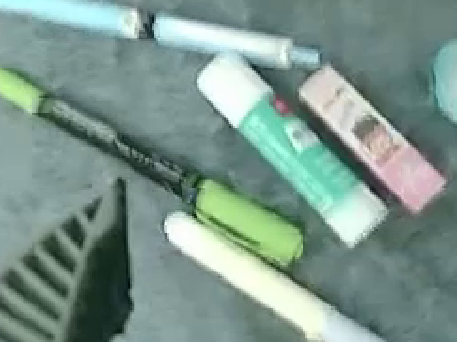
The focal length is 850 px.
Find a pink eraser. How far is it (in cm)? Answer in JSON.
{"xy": [386, 153], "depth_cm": 29.4}
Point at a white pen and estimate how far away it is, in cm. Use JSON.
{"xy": [93, 14], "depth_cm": 33.2}
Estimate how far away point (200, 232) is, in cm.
30.7
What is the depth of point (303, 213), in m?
0.308
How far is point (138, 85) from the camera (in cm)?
32.8
